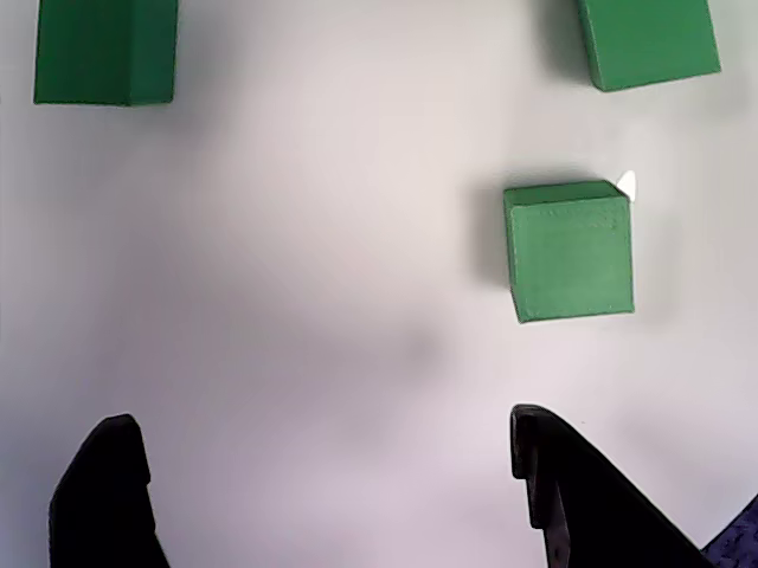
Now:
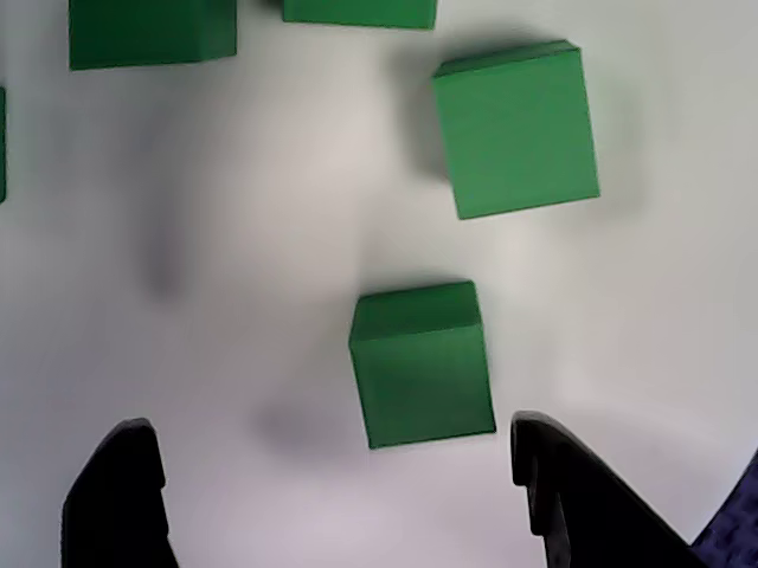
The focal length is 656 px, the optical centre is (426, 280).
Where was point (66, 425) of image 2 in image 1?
[200, 343]
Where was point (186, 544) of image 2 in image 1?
[310, 469]
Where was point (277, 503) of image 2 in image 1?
[413, 412]
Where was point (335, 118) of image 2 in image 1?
[485, 56]
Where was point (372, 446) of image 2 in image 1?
[522, 320]
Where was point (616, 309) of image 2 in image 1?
[706, 219]
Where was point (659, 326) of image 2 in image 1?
[739, 236]
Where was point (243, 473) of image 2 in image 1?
[383, 381]
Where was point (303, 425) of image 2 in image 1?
[447, 326]
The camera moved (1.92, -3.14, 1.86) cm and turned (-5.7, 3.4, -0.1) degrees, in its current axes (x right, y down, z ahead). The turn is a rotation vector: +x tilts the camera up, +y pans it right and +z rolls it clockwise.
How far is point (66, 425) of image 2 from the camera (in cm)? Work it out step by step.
Same point in image 1: (200, 343)
Lens distortion: too large to triangulate
Depth ≈ 11.8 cm
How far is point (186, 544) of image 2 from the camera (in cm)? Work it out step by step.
Same point in image 1: (310, 469)
Lens distortion: too large to triangulate
Depth ≈ 12.9 cm
